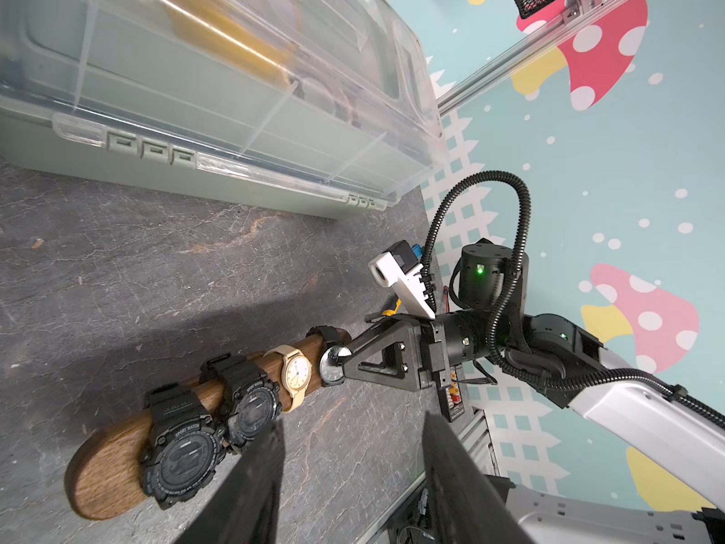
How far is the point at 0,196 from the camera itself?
22.9cm

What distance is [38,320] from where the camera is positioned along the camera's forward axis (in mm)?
231

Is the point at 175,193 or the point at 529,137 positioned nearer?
the point at 175,193

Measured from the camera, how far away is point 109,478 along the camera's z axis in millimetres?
185

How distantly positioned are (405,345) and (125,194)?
1.035 feet

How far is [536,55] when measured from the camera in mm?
680

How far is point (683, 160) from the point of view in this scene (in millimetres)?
542

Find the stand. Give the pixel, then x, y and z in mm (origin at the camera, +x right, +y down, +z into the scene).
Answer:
[103,465], at (-159, 111, 183)

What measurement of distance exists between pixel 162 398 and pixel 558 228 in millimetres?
738

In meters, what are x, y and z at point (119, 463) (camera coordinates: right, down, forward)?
(-0.153, 0.113, 0.189)

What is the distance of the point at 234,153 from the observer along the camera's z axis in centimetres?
26.2

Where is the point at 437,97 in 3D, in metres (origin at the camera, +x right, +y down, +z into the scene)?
(0.196, -0.431, 0.799)

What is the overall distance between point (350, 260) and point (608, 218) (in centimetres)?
51.3

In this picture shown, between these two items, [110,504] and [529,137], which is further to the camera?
[529,137]

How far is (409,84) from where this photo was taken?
13.82 inches

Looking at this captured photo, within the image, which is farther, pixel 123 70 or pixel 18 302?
pixel 18 302

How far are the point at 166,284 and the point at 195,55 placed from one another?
0.211 metres

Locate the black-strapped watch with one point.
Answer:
(327, 372)

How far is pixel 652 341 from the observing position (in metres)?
0.571
